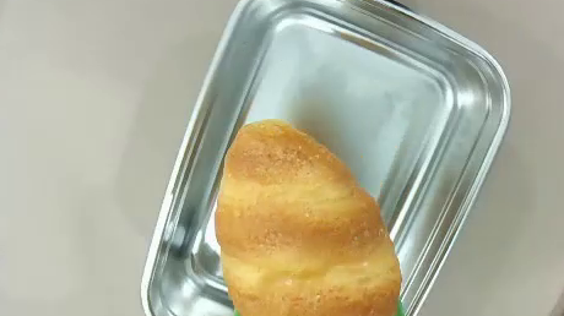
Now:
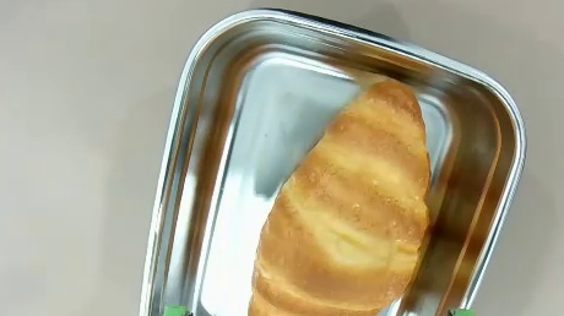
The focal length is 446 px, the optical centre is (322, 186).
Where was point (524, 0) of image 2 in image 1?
[520, 0]
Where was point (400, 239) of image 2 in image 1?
moved
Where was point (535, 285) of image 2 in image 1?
[508, 255]
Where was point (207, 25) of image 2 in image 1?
out of view
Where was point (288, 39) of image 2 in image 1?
[318, 2]
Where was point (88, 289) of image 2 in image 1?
[98, 215]
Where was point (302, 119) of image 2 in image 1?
[319, 76]
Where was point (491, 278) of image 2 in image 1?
[469, 242]
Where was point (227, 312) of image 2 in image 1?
hidden
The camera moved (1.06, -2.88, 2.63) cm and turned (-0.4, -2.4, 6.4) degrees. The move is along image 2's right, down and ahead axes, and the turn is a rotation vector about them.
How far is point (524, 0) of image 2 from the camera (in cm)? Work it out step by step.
Same point in image 1: (520, 0)
Lens distortion: too large to triangulate
Depth by eye ≈ 19.0 cm
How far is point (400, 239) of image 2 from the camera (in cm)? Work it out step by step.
Same point in image 1: it moved, so can't triangulate
Depth by eye ≈ 16.6 cm
